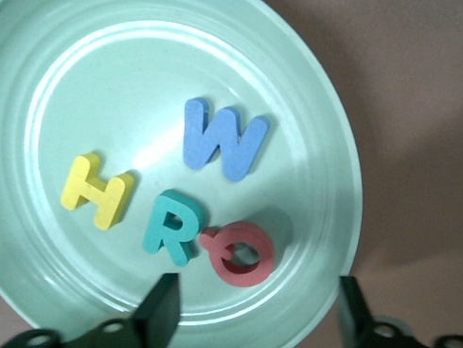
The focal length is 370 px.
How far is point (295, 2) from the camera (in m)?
0.15
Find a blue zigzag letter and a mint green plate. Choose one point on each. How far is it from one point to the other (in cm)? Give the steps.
Blue zigzag letter: pixel (204, 137), depth ≈ 16.6 cm
Mint green plate: pixel (97, 45), depth ≈ 17.1 cm
Offset across the image ≈ 6.8 cm
Depth offset = 17.1 - 16.6 = 0.5 cm
Straight-line distance = √(offset across the image² + depth offset²) = √(6.8² + 0.5²) = 6.8 cm
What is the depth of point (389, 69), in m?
0.16
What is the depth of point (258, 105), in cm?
16.5
